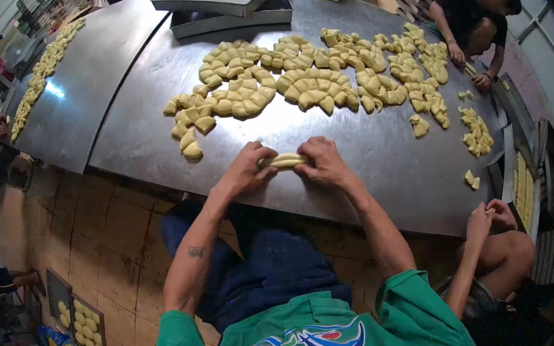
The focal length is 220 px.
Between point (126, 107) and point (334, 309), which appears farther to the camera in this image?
point (126, 107)

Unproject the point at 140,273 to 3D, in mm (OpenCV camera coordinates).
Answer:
(-934, 687, 1143)

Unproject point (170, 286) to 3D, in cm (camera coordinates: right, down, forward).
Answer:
(-17.7, 18.9, 29.0)

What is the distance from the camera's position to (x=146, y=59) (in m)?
0.538

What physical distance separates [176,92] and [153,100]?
0.073m

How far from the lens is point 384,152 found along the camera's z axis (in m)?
0.504

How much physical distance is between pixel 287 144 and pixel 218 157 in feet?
0.526

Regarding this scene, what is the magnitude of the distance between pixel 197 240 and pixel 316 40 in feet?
2.171

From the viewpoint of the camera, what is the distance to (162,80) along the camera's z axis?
521 millimetres

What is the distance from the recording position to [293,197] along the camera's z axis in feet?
1.526

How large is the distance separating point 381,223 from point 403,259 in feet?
0.280

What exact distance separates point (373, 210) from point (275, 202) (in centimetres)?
20.4

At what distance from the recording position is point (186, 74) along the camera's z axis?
53.2 centimetres

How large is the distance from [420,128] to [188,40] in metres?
0.777

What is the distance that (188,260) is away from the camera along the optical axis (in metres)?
0.318

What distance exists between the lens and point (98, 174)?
3.621 ft

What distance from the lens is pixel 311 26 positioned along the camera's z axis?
61.2 centimetres

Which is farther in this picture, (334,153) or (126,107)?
(126,107)

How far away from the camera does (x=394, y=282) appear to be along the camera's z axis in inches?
11.13

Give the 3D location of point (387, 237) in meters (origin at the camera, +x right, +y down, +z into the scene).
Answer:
(0.200, 0.115, 0.338)
